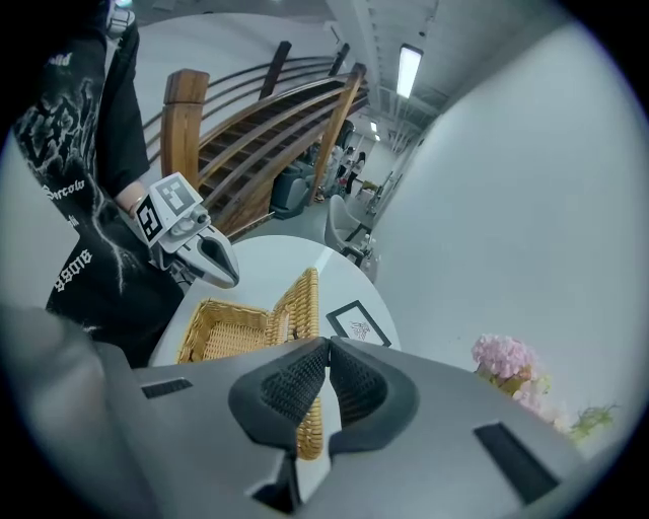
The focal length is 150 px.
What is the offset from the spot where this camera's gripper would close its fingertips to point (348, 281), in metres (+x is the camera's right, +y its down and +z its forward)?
(0.072, 0.012, 0.391)

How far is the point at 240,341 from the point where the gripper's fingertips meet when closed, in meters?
0.241

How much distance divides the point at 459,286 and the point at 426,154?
190.6 centimetres

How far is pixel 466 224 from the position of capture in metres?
0.418

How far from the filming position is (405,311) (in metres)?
0.562

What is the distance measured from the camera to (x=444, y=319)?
347 mm

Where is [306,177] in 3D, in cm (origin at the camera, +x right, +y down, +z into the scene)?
(-28.9, -111.7, 189.6)

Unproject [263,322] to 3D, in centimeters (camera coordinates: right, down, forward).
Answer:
(-11.9, 11.2, 25.8)

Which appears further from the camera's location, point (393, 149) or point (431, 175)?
point (393, 149)

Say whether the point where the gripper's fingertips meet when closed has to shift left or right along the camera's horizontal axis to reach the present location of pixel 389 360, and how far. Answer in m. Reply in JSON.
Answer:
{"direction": "right", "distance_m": 0.039}

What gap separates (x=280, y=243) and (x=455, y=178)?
0.904 metres

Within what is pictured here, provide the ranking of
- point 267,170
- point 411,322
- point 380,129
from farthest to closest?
point 380,129, point 267,170, point 411,322

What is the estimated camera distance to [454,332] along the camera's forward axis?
0.958ft

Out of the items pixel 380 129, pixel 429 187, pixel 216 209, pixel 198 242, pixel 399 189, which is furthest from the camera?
pixel 380 129

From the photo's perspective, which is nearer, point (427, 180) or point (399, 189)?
point (427, 180)

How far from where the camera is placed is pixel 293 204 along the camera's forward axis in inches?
79.25

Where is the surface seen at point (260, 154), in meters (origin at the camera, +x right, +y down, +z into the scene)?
(-0.570, -0.894, 1.073)

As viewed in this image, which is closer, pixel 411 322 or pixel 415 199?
pixel 411 322

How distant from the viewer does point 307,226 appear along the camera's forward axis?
7.238 ft

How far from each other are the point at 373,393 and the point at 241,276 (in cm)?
39.9

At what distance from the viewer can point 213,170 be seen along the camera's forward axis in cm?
75.7

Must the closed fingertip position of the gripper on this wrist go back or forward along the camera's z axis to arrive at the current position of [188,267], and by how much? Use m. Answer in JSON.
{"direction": "forward", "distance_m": 0.075}

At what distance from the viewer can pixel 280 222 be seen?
202.6cm

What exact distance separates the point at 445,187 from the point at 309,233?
1682mm

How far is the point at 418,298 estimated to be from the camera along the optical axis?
1.715 ft

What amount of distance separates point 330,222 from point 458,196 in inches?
27.85

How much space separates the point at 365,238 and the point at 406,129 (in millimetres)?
3748
